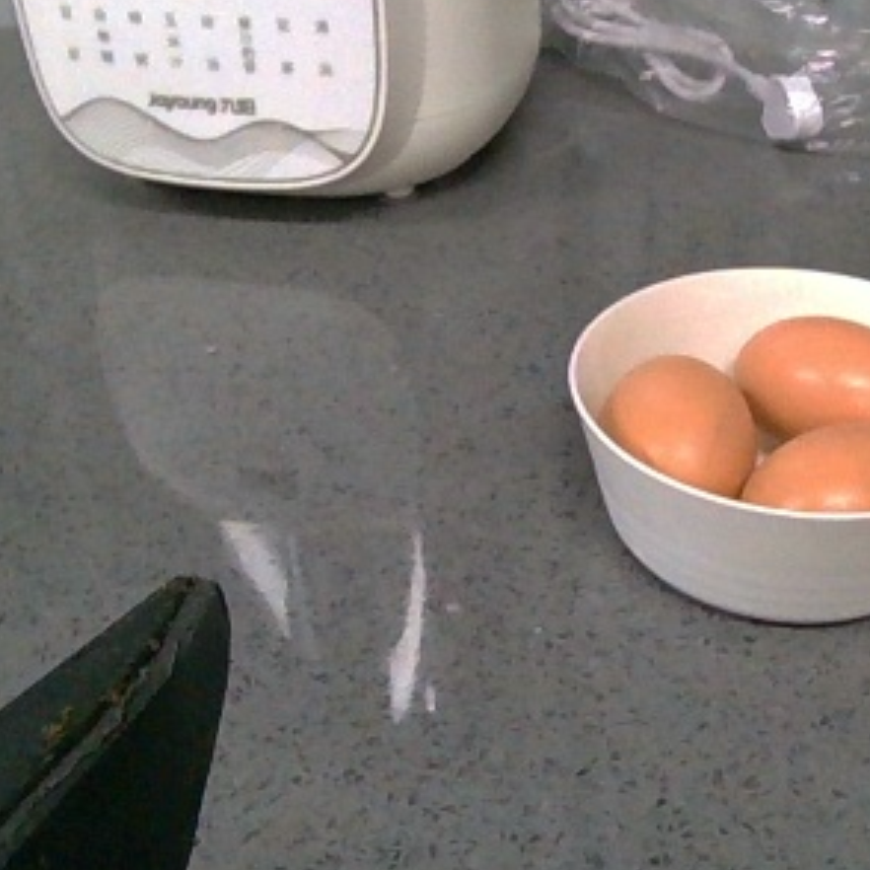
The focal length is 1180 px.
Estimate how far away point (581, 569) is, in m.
0.312
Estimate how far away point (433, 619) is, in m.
0.296
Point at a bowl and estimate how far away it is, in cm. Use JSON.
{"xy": [773, 566], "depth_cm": 27.5}
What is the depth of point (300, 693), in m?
0.275
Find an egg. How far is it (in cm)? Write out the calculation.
Pixel: (676, 412)
Opposite edges: (615, 383), (755, 453)
Size in the image = √((755 − 615)² + (453 − 383)²) = 157 px
Actual size ≈ 4.3 cm
Depth = focal length × actual size / size in the image = 1180 × 4.3 / 157 = 32.3 cm
